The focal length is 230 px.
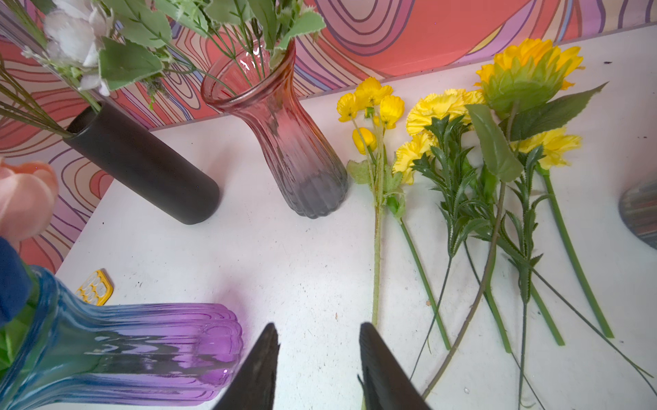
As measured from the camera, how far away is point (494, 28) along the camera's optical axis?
0.392 metres

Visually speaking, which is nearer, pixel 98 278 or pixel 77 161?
pixel 98 278

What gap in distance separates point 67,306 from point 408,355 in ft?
0.990

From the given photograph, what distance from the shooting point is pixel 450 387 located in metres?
0.226

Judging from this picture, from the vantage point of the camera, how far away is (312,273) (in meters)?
0.330

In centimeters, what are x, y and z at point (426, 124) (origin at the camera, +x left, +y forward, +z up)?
(-14.2, 29.9, 9.7)

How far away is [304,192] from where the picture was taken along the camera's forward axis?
32.0cm

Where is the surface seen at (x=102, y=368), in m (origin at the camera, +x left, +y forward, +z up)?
(0.170, 0.182, -0.122)

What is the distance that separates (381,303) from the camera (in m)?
0.282

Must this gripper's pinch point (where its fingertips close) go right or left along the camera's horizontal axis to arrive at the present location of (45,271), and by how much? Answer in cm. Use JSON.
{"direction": "left", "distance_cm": 19.1}

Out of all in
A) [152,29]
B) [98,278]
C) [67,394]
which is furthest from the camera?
[98,278]

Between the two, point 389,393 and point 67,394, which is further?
point 67,394

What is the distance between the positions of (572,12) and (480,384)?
1.705ft

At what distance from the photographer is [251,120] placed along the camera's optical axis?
0.758 feet

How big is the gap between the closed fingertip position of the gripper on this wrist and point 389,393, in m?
0.037

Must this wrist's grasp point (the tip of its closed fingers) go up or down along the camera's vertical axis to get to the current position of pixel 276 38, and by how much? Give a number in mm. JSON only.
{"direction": "up", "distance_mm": 168}

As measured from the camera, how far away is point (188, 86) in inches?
23.82

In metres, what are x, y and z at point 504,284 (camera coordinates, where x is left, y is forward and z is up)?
(-0.203, 0.249, -0.082)

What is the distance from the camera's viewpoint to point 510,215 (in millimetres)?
255

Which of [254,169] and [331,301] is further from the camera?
[254,169]

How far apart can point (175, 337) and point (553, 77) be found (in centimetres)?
46.1

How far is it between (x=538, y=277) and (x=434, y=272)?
9.8 cm

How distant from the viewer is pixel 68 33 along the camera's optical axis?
0.551 feet

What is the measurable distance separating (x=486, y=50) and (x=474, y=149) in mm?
223

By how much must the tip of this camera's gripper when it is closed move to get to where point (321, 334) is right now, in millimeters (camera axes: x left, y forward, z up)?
(-5, 193, -102)

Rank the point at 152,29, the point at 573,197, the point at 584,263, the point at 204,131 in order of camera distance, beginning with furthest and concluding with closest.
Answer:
the point at 204,131 → the point at 573,197 → the point at 584,263 → the point at 152,29

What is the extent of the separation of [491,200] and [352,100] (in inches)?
9.52
